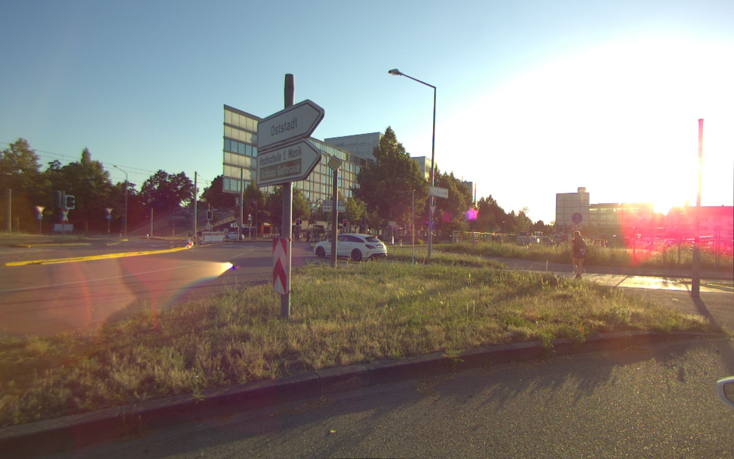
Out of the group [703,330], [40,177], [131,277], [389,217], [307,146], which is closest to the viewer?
[307,146]

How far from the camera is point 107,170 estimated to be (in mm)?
59090

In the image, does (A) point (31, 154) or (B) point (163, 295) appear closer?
(B) point (163, 295)

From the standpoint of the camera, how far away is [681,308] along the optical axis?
7.75 meters

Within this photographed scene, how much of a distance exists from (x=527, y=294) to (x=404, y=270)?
386 centimetres

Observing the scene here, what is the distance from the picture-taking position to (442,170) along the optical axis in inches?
2703

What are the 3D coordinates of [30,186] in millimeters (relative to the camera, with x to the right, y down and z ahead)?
(-47826, -6202, 53113)

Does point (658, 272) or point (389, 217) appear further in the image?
point (389, 217)

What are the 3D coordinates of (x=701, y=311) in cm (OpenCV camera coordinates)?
(668, 153, 759)

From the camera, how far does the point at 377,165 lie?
49.5 meters

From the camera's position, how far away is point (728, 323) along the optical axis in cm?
664

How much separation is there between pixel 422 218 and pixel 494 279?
52.3 m

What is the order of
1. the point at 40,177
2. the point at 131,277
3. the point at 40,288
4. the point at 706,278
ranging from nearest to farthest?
the point at 40,288, the point at 131,277, the point at 706,278, the point at 40,177

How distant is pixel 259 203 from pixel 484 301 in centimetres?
7308

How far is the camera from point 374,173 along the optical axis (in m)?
46.7

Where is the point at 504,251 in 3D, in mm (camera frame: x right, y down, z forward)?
(9448, 1311, 26478)

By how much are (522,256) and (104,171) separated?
62.6 metres

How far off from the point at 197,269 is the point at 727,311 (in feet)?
44.3

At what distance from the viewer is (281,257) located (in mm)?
5160

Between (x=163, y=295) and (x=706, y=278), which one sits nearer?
(x=163, y=295)

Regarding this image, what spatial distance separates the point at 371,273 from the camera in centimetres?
1041

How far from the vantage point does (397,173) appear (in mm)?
46766

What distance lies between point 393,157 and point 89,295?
41.7 metres
